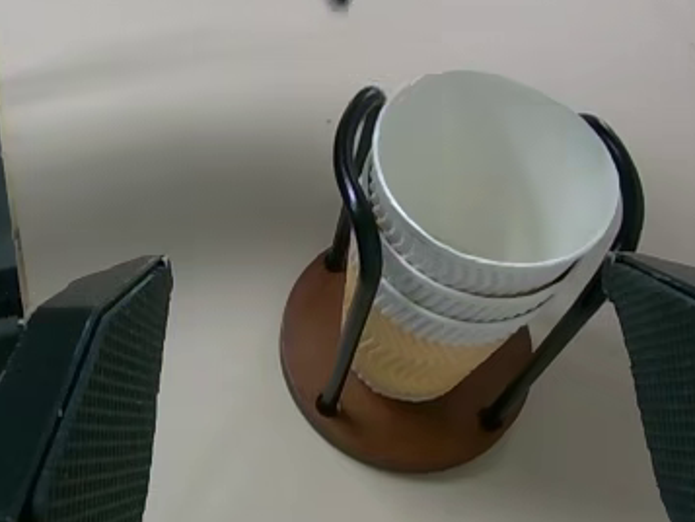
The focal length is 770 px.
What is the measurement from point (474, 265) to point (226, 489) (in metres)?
0.137

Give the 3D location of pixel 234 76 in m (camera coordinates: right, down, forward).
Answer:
(-0.058, -0.095, 0.387)

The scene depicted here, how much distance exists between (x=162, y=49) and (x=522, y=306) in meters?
0.253

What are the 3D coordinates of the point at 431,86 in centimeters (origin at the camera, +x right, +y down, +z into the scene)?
(2.5, -5.2, 22.8)

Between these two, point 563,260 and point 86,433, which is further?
point 563,260

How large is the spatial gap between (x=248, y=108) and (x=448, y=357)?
0.184m

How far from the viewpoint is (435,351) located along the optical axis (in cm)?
25.0

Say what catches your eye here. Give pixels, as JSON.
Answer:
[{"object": "wire cup holder", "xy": [403, 411]}]

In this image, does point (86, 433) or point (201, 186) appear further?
point (201, 186)

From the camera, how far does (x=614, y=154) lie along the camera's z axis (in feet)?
0.727

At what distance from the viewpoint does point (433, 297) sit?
0.222 m

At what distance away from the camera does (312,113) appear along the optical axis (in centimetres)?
38.2

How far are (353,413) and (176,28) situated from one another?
0.228m

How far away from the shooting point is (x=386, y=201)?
208 mm

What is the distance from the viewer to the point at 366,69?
40.4 cm

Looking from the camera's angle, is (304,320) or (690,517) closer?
(690,517)

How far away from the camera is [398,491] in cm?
29.4

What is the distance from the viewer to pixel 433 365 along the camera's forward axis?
0.261 m
